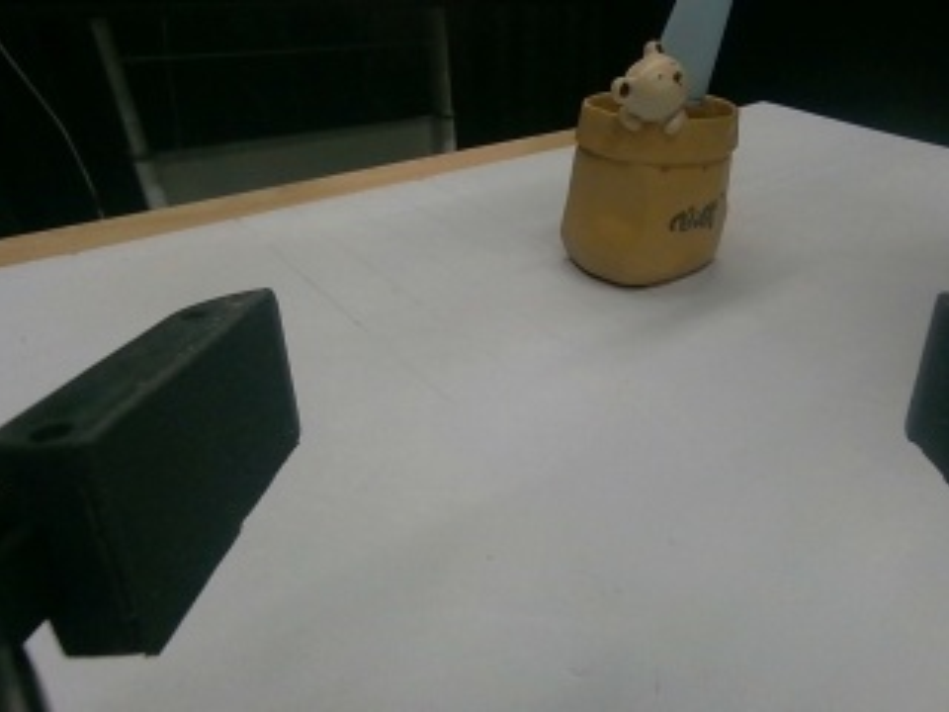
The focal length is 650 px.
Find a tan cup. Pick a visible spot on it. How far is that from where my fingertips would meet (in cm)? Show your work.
Where the fingertips would meet: at (599, 329), depth ≈ 10.8 cm
Tan cup: at (645, 203), depth ≈ 28.9 cm
Forward = object depth - fingertip depth = 28.9 - 10.8 = 18.1 cm
Right of the fingertips ≈ 2.8 cm
Down from the fingertips ≈ -6.4 cm
Distance = √(forward² + right² + down²) = √(18.1² + 2.8² + (-6.4)²) = 19.4 cm
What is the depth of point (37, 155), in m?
1.281
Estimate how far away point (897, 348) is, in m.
0.276
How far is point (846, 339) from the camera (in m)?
0.281
